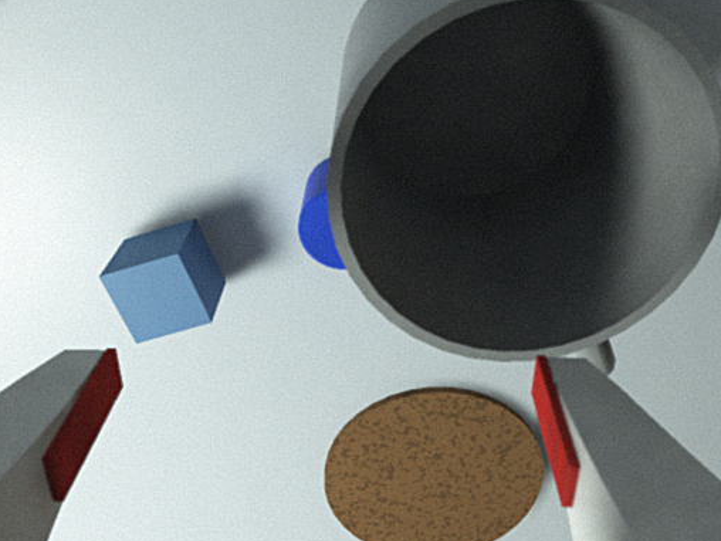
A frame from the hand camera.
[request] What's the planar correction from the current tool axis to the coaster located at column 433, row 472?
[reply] Pointing the fingers straight at the coaster located at column 433, row 472 calls for a shift of 30 millimetres to the right and 151 millimetres down.
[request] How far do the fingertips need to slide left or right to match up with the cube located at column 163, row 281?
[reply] Relative to the jaws, the side-to-side position of the cube located at column 163, row 281 is 65 millimetres to the left.
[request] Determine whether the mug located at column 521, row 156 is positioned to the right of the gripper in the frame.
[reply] yes
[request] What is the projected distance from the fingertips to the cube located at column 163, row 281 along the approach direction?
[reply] The forward distance from the fingertips along the gripper's pointing direction to the cube located at column 163, row 281 is 98 millimetres.
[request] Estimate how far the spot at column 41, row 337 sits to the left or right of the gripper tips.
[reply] The horizontal offset in the image from the tool tip to the spot at column 41, row 337 is 126 millimetres to the left.
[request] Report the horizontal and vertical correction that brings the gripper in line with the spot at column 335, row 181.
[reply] The planar move that aligns the end effector with the spot at column 335, row 181 is 1 millimetre to the right and 28 millimetres up.
